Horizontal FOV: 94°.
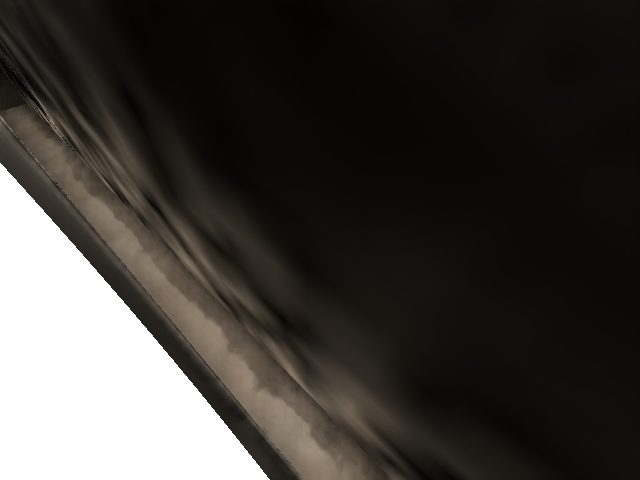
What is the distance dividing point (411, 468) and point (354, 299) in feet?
1.209

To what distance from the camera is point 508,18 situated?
3.55 inches

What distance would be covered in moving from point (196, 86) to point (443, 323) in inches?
10.14

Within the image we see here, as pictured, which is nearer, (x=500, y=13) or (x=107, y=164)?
(x=500, y=13)

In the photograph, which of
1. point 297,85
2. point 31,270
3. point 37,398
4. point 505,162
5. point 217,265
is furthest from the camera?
point 31,270

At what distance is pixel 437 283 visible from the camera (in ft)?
0.587

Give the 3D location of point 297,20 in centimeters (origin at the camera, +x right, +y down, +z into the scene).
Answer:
(-1.1, -10.3, 14.1)

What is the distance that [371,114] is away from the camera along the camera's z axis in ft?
0.469

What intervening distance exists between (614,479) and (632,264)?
0.511ft

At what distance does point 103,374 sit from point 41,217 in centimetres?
64.6

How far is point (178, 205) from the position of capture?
0.519 m

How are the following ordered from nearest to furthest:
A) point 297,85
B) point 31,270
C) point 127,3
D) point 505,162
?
point 505,162
point 297,85
point 127,3
point 31,270

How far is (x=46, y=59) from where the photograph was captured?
0.577 meters

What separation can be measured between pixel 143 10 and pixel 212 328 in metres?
0.715

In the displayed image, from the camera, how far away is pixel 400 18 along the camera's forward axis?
0.110 meters

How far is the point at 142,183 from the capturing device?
2.058 feet

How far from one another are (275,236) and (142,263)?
0.791 metres

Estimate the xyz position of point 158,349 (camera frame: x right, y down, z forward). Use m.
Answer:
(-0.408, 0.276, 0.758)

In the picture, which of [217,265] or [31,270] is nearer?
[217,265]

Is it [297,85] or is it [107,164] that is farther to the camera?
[107,164]

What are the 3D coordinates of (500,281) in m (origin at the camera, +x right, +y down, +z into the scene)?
(0.088, 0.020, 0.147)

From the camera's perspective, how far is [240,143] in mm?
246

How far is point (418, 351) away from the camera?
0.240 meters
